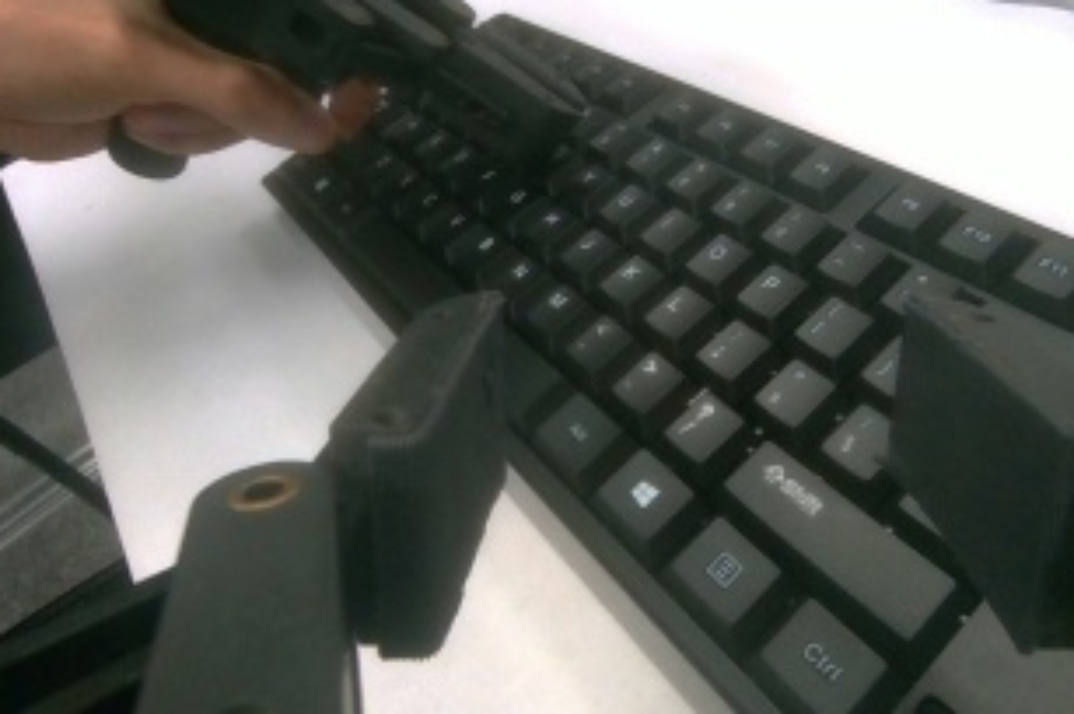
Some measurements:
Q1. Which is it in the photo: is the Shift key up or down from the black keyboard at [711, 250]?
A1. Down.

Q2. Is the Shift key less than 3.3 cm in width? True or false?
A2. True.

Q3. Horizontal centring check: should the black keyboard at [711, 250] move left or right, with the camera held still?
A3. Left.

